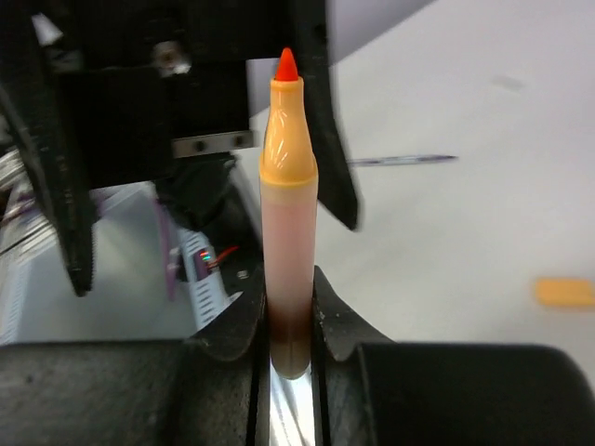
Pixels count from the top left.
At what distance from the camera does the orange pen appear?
approx. 78 millimetres
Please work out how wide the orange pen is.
approx. 13 millimetres
